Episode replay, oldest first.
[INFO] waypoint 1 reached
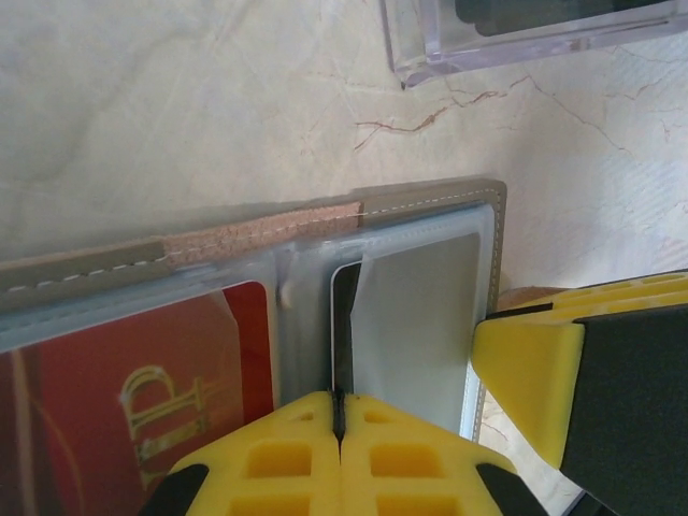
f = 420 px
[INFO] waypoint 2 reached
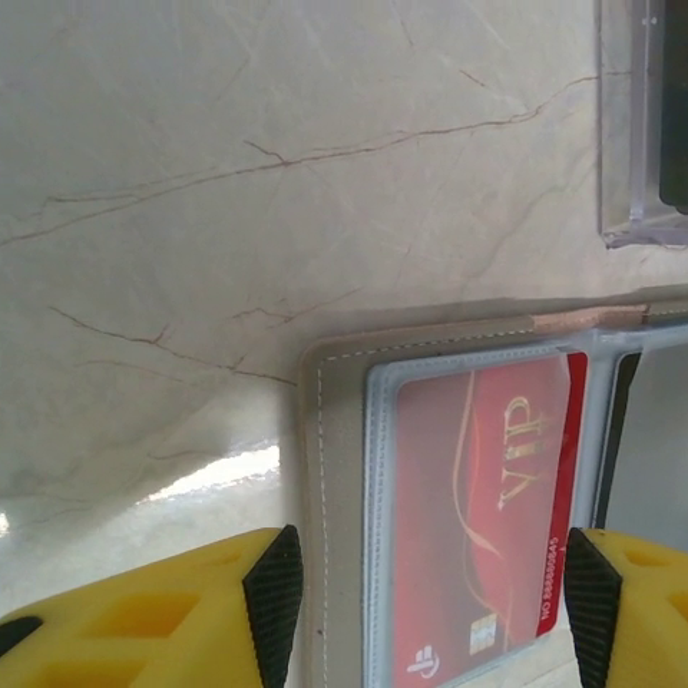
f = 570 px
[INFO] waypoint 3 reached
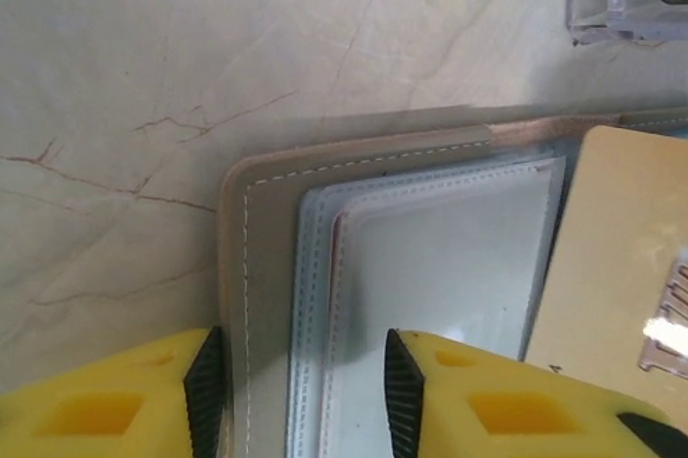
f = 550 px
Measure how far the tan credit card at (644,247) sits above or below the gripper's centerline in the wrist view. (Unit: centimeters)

0.7 centimetres up relative to the gripper axis.

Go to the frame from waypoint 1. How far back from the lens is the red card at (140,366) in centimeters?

About 6.2 centimetres.

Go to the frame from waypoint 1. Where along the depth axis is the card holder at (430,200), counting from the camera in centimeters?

I'd estimate 11.0 centimetres.

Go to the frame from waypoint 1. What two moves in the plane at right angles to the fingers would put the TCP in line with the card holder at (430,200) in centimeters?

Approximately 2.3 centimetres right and 3.8 centimetres up.

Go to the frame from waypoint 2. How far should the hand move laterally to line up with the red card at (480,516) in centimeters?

Probably 1.2 centimetres right.

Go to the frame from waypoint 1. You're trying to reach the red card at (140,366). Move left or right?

From what I can see, left.

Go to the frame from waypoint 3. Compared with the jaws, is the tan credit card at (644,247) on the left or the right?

The tan credit card at (644,247)? right.

